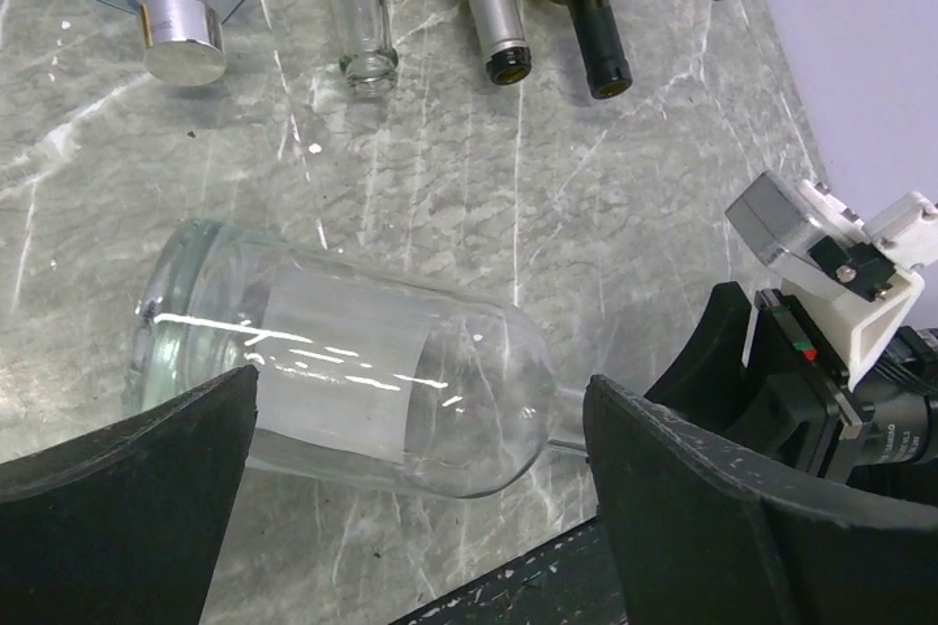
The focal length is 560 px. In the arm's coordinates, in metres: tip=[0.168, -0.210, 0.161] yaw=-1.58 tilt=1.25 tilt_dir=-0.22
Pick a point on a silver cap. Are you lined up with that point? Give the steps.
Silver cap: at (184, 57)
Where the gripper would land, going straight down: (268, 429)
Error right in the picture ≈ -0.065 m
Error up in the picture ≈ 0.151 m
Picture right, in the arm's axes = (cos(yaw), sin(yaw)) = (cos(-1.58), sin(-1.58)) = (-0.009, -1.000)
Picture up, in the arm's axes = (-sin(yaw), cos(yaw)) = (1.000, -0.009)
Move = error right · picture right + error up · picture up = -0.065 · (-0.009, -1.000) + 0.151 · (1.000, -0.009) = (0.152, 0.064) m
Target = tip + move = (0.168, -0.210) + (0.152, 0.064) = (0.320, -0.146) m
Length of the move = √(0.152² + 0.064²) = 0.165 m
Lined up (within 0.02 m)? 0.165 ≥ 0.02, so no
